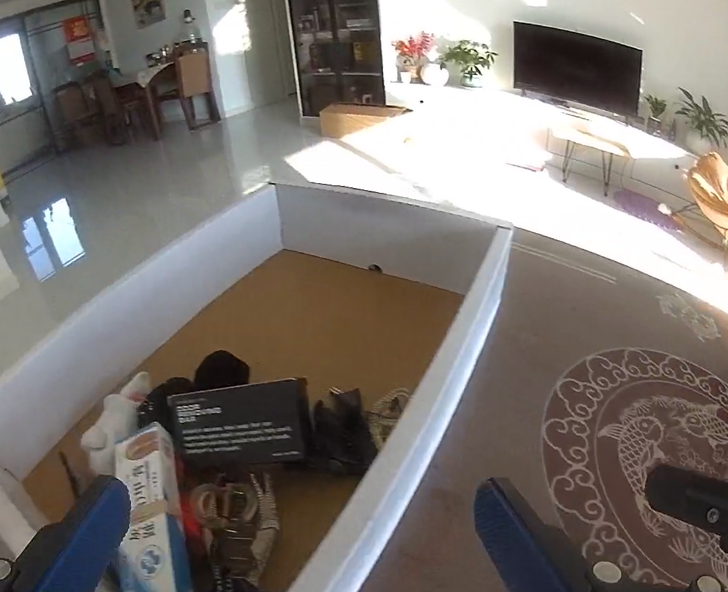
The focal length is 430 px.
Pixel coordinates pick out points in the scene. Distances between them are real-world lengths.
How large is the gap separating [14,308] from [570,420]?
2.155 m

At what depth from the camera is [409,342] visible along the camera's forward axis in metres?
0.448

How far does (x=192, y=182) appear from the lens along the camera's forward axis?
8.338 feet

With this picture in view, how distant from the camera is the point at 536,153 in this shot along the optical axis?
259.5 cm

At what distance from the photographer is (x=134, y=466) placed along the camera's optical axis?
258 millimetres

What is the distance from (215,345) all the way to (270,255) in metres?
0.180

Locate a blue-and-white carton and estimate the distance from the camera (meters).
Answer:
(153, 530), 0.217 meters

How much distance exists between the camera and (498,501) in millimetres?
91

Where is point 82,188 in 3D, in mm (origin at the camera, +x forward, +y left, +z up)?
(2833, 2210, 961)

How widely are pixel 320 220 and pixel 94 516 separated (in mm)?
506

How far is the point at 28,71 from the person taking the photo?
3330 mm

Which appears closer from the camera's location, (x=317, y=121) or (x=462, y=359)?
(x=462, y=359)

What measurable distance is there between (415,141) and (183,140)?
2151 mm

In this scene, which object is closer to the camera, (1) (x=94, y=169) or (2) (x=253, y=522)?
(2) (x=253, y=522)

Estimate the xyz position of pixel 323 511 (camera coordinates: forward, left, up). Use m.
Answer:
(0.291, 0.027, -0.161)

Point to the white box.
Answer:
[455,377]

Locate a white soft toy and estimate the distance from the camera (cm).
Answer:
[115,426], 30.4 cm

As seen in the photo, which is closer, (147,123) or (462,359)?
(462,359)

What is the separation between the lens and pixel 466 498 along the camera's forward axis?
0.300 m

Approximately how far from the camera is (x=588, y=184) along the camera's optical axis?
7.889 feet
